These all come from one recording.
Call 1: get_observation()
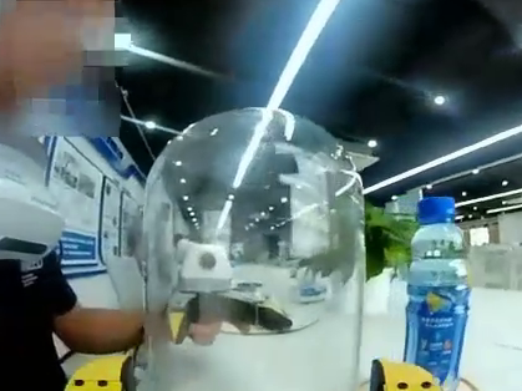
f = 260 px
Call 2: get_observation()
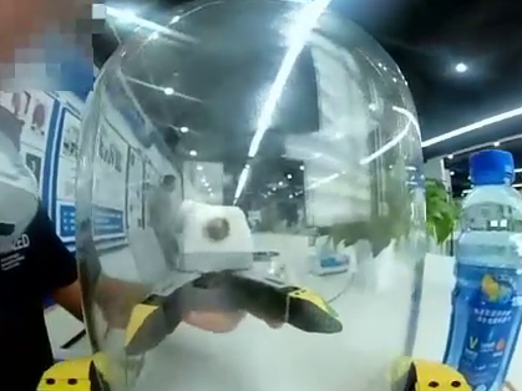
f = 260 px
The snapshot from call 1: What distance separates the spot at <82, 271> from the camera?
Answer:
2.11 meters from the camera.
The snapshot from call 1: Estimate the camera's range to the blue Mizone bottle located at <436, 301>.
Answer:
The depth is 0.18 meters.
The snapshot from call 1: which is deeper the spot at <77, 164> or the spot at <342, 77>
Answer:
The spot at <342, 77> is further away.
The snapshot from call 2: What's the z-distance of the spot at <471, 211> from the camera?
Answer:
0.14 meters, roughly.
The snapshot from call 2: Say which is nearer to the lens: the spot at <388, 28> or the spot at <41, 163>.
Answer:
The spot at <41, 163> is closest.
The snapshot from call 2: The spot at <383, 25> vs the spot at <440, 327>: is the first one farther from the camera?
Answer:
Yep
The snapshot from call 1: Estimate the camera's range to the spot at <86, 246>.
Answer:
About 2.25 meters.
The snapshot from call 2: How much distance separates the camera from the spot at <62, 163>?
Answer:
1.63 meters, roughly.
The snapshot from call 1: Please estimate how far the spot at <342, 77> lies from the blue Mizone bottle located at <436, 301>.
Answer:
Best guess: 3.09 meters.
